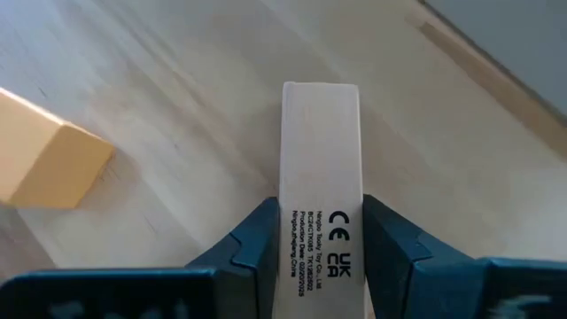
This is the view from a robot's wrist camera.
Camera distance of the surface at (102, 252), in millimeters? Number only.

113

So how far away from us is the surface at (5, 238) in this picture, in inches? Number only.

4.4

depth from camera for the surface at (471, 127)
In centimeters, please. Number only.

13.3

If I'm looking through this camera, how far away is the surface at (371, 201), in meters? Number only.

0.100

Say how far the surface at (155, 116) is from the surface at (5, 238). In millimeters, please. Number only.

74

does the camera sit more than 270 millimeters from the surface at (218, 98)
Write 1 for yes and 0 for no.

0

